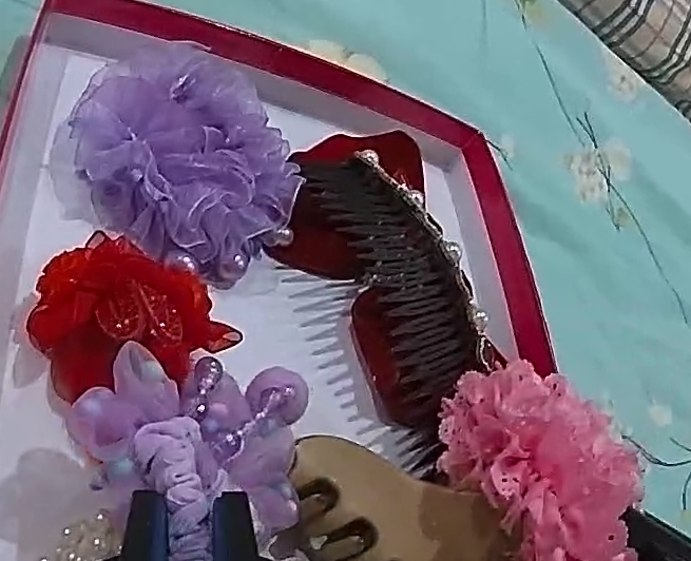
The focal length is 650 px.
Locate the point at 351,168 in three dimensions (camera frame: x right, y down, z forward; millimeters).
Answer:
(3, -44, 256)

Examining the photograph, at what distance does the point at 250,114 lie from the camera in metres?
0.221

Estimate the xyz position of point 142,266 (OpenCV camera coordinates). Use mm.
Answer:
(-54, -4, 169)

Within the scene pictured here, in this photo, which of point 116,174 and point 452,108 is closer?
point 116,174

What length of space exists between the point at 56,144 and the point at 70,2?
0.209 ft

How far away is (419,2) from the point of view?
36.5cm

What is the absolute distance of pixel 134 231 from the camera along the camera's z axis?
197mm

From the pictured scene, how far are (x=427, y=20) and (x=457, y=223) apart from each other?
134 mm

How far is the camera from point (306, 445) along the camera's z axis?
17.4 cm

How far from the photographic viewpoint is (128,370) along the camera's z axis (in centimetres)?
13.6

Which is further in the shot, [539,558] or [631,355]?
[631,355]

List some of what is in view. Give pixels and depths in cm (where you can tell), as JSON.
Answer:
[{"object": "pearl clip", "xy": [78, 548]}, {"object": "lilac scrunchie", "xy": [194, 437], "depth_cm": 13.3}, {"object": "wooden comb", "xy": [388, 548], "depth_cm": 16.7}, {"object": "purple tulle flower", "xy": [184, 159], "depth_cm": 19.8}, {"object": "red flower clip", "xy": [121, 307], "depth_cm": 15.8}, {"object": "pink lace flower", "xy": [543, 480]}]

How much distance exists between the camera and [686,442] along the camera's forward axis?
1.180 ft

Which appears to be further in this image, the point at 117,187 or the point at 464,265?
the point at 464,265

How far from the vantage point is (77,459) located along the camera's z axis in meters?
0.157

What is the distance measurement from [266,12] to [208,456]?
239mm

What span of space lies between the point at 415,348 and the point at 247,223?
6.9cm

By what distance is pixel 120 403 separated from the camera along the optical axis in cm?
13.3
